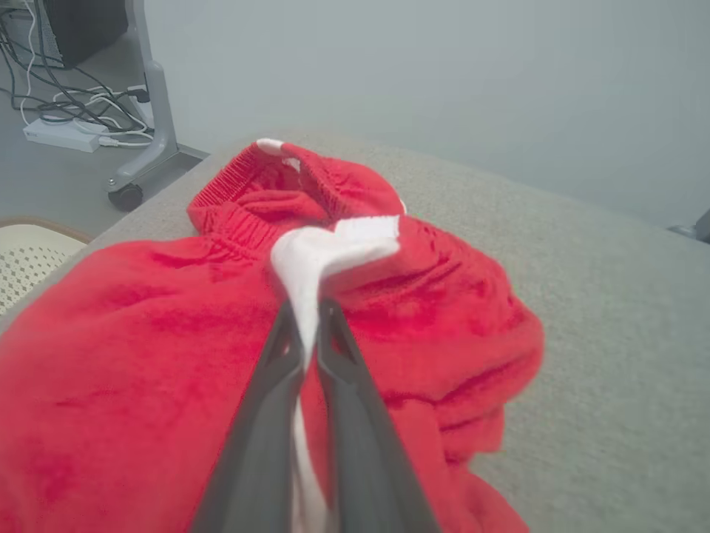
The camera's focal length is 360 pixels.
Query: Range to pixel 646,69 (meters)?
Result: About 0.478 meters
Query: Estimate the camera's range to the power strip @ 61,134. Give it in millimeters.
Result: About 881 millimeters
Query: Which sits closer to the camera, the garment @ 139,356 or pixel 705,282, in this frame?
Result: The garment @ 139,356
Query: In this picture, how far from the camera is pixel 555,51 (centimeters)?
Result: About 49.5 centimeters
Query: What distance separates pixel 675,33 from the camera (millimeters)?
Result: About 447 millimeters
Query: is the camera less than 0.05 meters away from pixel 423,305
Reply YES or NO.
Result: NO
